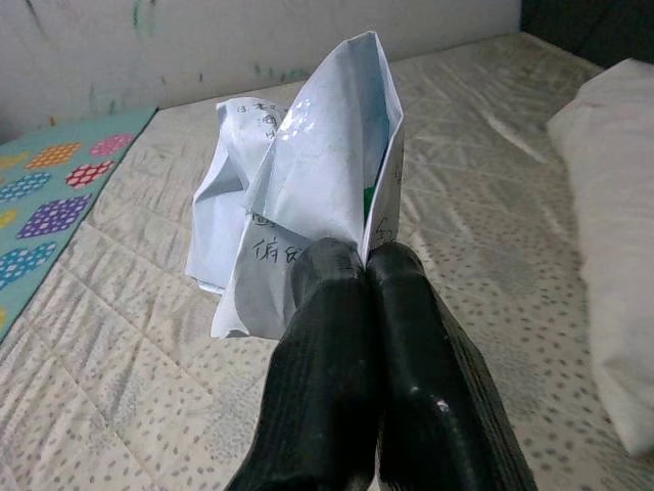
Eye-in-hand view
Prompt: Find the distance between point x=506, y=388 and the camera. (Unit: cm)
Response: 43.8 centimeters.

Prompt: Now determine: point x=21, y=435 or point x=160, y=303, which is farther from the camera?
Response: Point x=160, y=303.

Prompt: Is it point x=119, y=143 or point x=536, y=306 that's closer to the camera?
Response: Point x=536, y=306.

